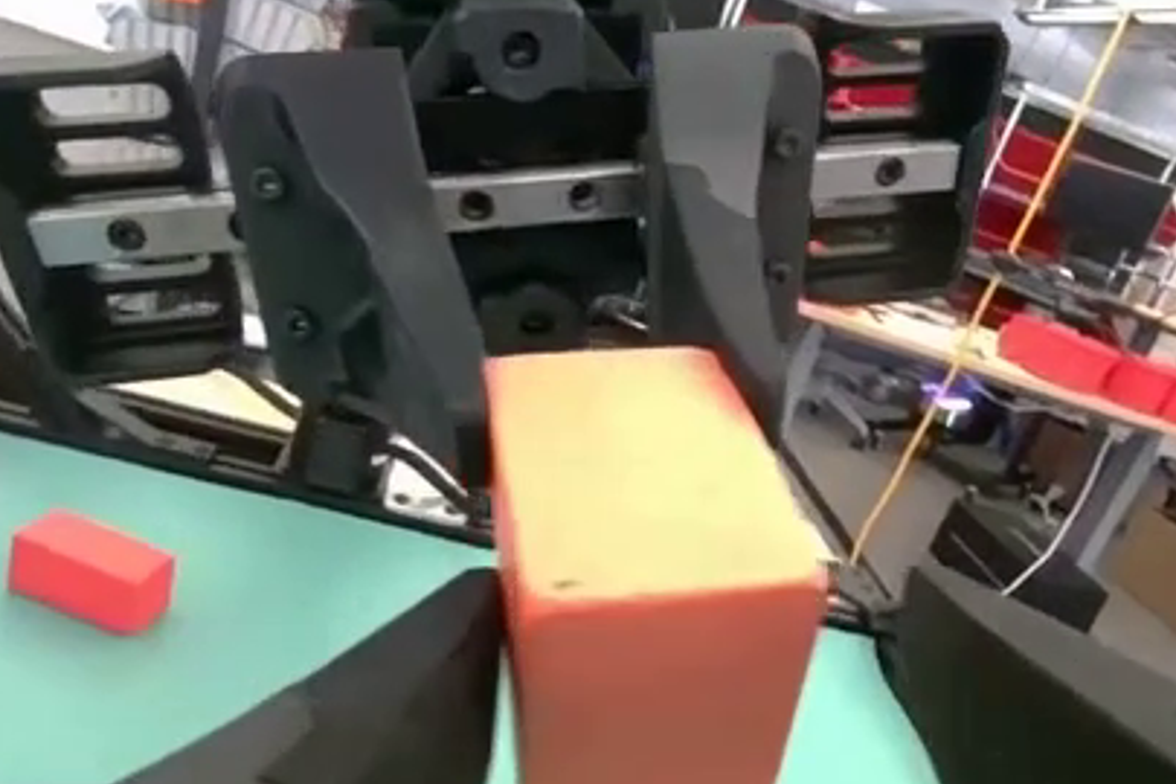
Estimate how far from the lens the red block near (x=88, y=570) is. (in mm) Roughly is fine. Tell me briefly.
390 millimetres.
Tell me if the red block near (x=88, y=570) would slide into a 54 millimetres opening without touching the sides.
Yes
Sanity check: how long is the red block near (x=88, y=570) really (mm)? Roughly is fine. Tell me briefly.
Around 67 millimetres, longest side.
